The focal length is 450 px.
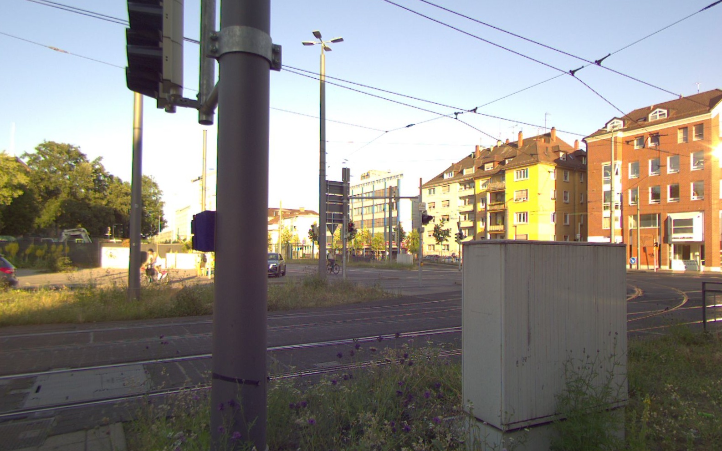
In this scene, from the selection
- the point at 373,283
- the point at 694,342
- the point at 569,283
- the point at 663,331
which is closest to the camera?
the point at 569,283

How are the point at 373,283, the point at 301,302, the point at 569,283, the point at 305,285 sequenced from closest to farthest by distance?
the point at 569,283, the point at 301,302, the point at 305,285, the point at 373,283

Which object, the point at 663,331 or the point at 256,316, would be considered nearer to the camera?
the point at 663,331

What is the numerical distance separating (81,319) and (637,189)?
6238 centimetres

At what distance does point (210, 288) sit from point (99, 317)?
4.20 m

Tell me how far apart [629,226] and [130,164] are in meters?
60.4

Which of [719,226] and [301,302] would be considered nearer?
[301,302]

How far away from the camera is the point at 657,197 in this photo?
54.5 meters

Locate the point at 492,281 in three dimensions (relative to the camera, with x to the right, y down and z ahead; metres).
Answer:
(0.77, 0.32, 2.66)

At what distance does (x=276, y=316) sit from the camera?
961 centimetres

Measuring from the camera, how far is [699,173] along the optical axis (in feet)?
167

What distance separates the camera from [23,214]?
66592 millimetres

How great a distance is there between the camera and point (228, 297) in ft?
41.6

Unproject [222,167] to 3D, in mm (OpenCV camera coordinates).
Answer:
(-666, -265, 2139)

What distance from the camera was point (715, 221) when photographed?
50.1 metres

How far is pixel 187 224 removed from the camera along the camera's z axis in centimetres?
215

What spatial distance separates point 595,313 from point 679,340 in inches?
122

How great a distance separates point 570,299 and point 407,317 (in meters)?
6.83

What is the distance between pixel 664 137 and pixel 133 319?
61.9 metres

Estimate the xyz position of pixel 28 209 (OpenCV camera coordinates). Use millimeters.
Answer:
(-51095, -2354, 67973)

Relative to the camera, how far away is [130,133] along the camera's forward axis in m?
11.6

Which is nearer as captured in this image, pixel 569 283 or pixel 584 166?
pixel 569 283

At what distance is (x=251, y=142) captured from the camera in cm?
219
